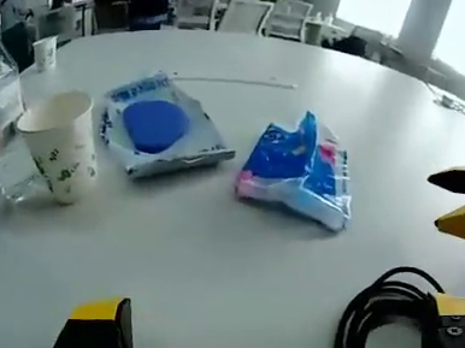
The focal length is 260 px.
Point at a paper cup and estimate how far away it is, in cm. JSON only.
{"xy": [56, 129], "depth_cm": 12.9}
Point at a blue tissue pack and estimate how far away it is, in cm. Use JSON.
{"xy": [310, 153], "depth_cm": 24.7}
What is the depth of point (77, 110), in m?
0.161
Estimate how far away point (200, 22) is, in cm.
237.4
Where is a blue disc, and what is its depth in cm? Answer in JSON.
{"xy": [154, 123], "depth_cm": 26.9}
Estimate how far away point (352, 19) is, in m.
3.172
